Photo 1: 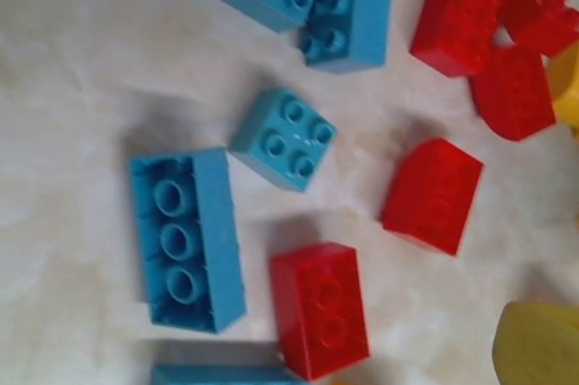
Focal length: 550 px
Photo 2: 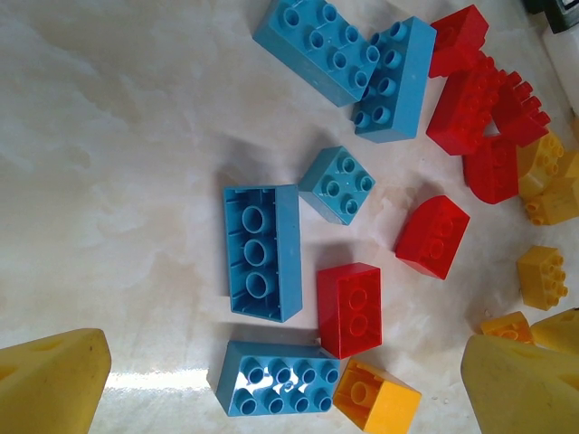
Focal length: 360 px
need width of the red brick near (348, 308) about 3.8 centimeters
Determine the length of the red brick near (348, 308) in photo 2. about 5.3 centimeters
